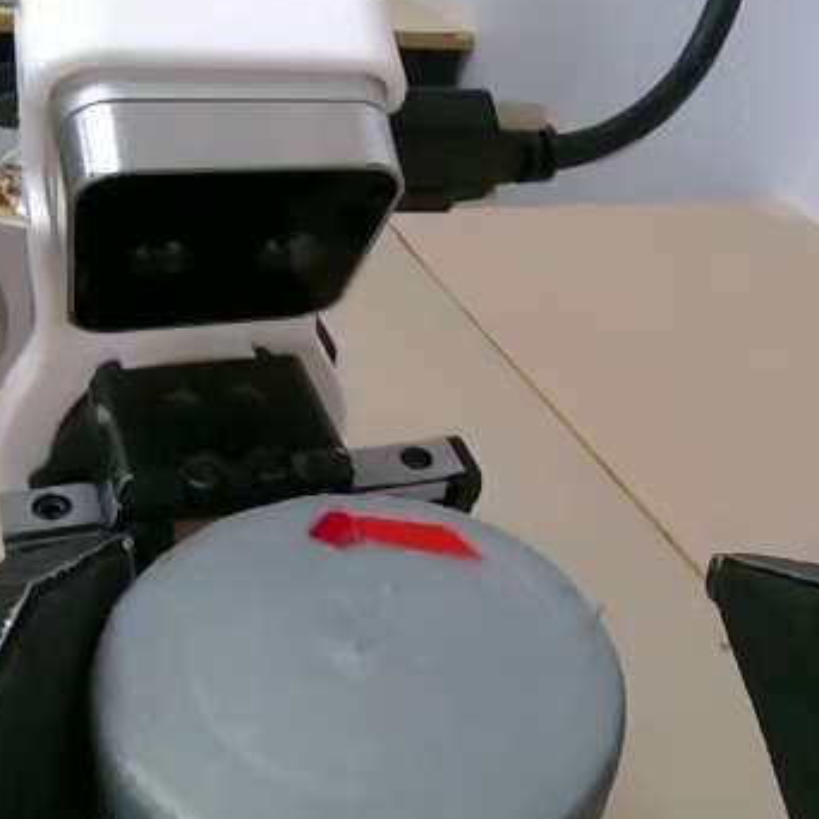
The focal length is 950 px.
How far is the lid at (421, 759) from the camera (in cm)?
7.9
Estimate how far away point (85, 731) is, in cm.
7.8
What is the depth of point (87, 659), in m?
0.08
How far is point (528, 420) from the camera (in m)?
0.50
